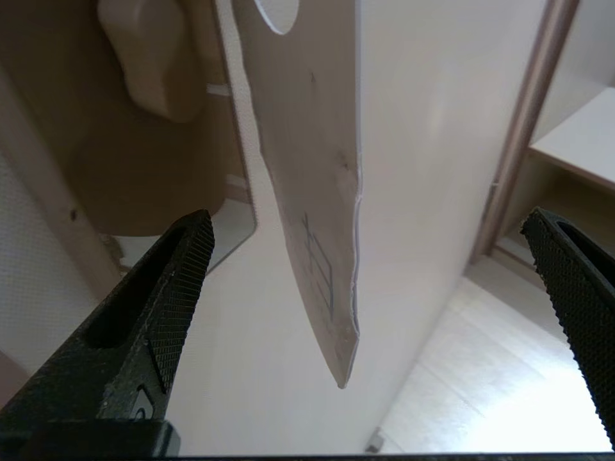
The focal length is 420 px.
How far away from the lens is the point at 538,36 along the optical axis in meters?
0.800

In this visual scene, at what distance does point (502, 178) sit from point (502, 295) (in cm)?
35.7

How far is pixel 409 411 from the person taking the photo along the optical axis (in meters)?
0.973

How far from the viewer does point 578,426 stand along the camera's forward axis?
93.0cm

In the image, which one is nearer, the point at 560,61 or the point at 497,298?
the point at 560,61

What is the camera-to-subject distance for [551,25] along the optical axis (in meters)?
0.791

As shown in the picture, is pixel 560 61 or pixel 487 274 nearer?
pixel 560 61

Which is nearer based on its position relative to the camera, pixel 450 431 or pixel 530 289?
pixel 450 431

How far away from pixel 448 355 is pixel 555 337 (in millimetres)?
303

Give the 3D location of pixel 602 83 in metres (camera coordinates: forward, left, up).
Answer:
(1.127, -0.830, 0.414)

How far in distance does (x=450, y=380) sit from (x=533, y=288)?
1.313 ft

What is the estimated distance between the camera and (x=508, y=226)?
1.209m

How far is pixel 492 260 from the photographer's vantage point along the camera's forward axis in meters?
1.252

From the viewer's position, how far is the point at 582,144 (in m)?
0.990

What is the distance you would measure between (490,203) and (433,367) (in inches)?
17.93

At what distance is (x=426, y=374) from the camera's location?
103.7 centimetres

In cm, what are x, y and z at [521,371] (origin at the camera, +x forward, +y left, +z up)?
(103.6, -54.8, -36.0)
